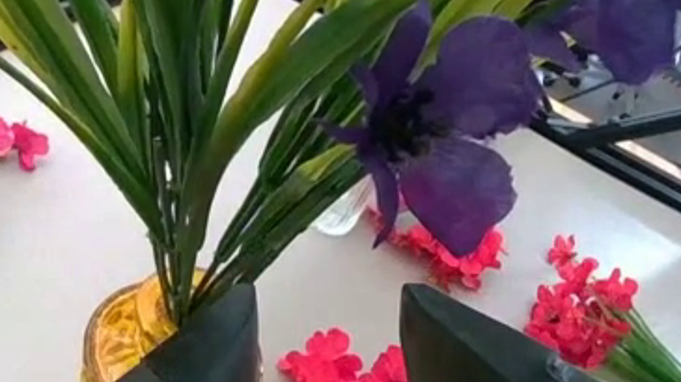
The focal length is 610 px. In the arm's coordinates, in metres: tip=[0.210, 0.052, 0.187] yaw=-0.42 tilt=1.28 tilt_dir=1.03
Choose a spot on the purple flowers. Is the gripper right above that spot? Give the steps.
Purple flowers: at (428, 138)
Where the gripper would land: (329, 322)
Offset right in the picture ≈ -0.003 m
Offset up in the picture ≈ -0.001 m
Picture right, in the arm's axes = (cos(yaw), sin(yaw)) = (cos(-0.42), sin(-0.42)) = (0.913, -0.408)
Picture up, in the arm's axes = (-sin(yaw), cos(yaw)) = (0.408, 0.913)
Move = offset right × picture right + offset up × picture up = -0.003 × (0.913, -0.408) + (-0.001) × (0.408, 0.913) = (-0.003, 0.000) m
Goal = tip + move = (0.210, 0.052) + (-0.003, 0.000) = (0.207, 0.052) m
Distance to move = √((-0.003)² + 0.000²) = 0.003 m
Lined up (within 0.02 m)? 0.003 < 0.02, so yes
